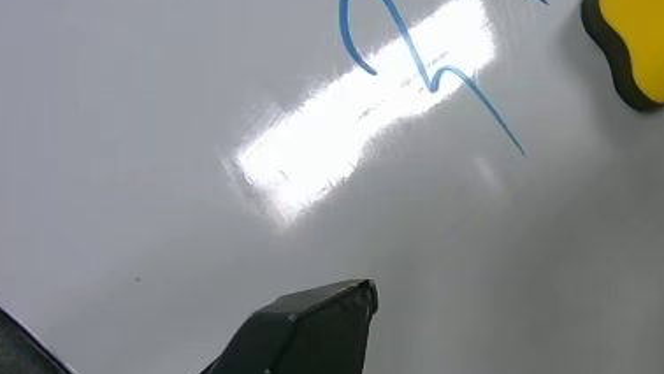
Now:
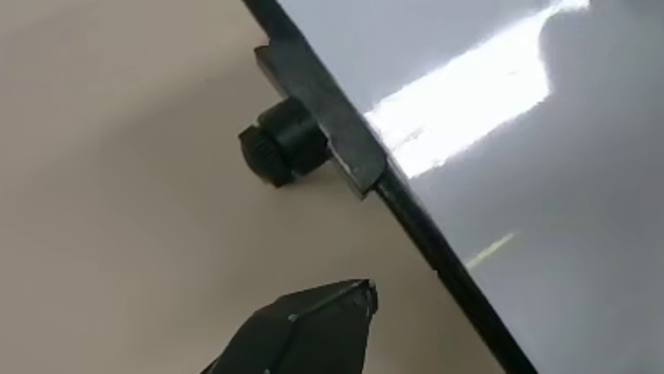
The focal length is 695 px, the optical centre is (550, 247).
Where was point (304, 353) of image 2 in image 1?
on the gripper
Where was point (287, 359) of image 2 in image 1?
on the gripper
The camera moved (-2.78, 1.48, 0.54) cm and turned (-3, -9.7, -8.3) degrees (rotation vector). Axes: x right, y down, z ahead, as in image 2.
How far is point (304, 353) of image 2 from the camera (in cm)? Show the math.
Same point in image 1: it moves with the camera, so can't triangulate
Depth by eye ≈ 7.6 cm
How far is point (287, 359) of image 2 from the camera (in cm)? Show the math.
Same point in image 1: it moves with the camera, so can't triangulate
Depth by eye ≈ 7.2 cm
